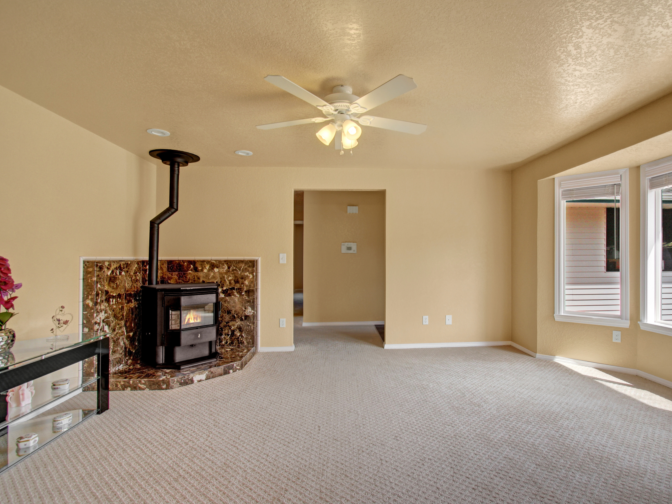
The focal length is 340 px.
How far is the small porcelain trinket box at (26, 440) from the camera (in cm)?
215.2
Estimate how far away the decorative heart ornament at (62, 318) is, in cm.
287.1
